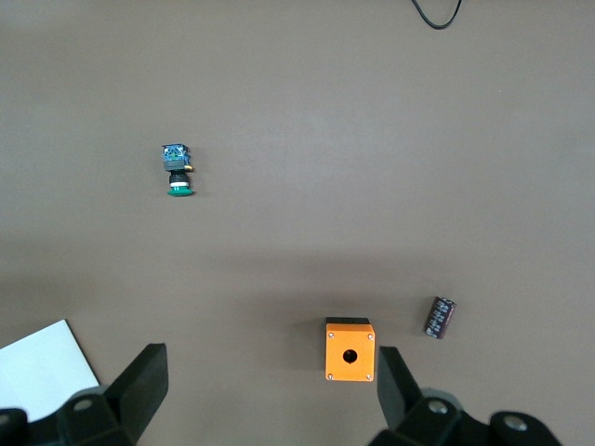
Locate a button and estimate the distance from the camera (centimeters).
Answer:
x=178, y=171, 57 cm
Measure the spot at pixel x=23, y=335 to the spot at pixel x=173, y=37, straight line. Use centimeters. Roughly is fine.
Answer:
57 cm
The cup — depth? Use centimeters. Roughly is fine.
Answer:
I don't see any cup in this image.
